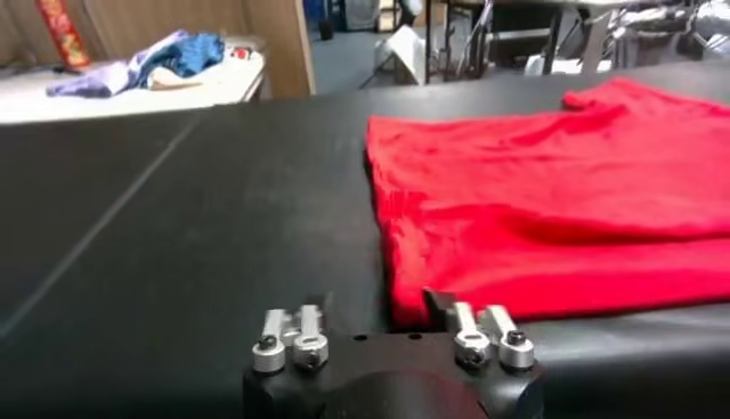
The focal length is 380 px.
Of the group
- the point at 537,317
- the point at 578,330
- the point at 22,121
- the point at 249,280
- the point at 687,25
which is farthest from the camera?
the point at 687,25

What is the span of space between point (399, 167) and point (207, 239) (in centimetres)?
21.2

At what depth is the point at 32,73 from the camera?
106.7cm

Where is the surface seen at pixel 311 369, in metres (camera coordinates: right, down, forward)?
(-0.022, 0.065, 0.153)

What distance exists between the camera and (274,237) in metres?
0.34

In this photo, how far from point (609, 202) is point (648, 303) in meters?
0.12

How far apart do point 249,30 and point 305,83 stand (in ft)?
1.48

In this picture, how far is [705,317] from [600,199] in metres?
0.14

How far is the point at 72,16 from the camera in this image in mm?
1197

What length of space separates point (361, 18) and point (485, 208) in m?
6.15

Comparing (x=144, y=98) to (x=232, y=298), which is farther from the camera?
(x=144, y=98)

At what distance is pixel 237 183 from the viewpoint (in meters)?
0.43

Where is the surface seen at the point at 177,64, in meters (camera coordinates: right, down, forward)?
(-0.424, -0.330, 0.838)

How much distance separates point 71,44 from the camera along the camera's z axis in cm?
109.1

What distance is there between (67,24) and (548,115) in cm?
131.4

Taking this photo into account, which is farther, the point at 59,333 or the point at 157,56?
the point at 157,56

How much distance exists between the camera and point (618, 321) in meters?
0.23

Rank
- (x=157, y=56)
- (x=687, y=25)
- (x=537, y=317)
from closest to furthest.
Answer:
(x=537, y=317), (x=157, y=56), (x=687, y=25)

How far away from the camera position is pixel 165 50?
0.84 metres

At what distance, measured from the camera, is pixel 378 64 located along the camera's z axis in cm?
381.2

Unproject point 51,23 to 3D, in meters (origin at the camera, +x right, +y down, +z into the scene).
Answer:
(-0.881, -0.526, 1.044)

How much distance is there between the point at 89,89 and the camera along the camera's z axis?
2.649ft

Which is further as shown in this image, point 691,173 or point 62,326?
point 691,173
